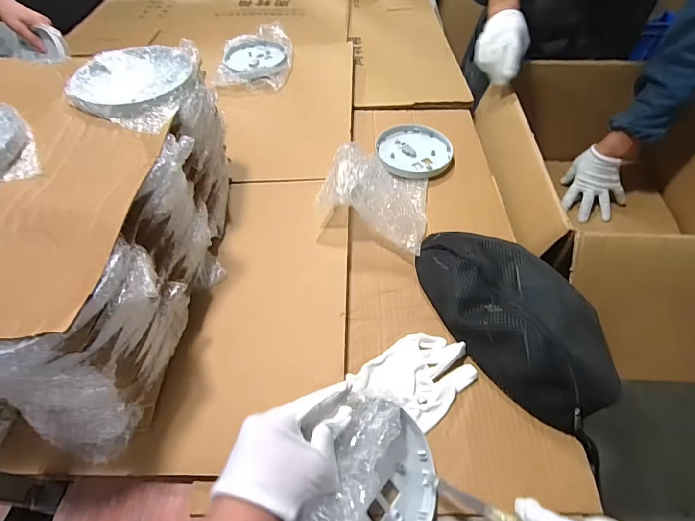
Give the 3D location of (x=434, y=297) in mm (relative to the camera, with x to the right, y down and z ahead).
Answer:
(116, 49, 497)

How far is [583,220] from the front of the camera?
2.719 ft

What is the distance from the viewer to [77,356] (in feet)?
0.98

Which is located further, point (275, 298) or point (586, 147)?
point (586, 147)

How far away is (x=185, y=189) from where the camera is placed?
0.43m

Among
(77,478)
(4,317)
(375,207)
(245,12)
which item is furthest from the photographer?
(245,12)

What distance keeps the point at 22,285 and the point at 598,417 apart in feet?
4.00

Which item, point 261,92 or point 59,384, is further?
point 261,92

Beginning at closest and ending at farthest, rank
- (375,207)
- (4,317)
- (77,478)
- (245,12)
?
(4,317), (77,478), (375,207), (245,12)

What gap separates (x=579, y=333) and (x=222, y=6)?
44.81 inches

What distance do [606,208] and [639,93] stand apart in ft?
0.77

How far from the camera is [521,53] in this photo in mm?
654

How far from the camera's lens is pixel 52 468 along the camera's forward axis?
0.39m

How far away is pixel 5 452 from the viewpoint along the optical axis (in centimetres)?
39.8

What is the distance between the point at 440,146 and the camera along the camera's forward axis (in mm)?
680

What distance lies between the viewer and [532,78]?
797 mm

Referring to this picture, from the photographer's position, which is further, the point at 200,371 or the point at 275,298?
the point at 275,298

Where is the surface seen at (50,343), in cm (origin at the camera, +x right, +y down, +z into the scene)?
(-21.6, 6.1, 27.8)

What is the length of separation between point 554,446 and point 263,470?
30.6cm

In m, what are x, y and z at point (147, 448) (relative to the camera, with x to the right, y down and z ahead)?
(-0.203, 0.192, 0.391)

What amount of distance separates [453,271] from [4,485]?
0.48 meters

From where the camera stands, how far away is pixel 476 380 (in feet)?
1.44

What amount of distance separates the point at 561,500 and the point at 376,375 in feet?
0.71
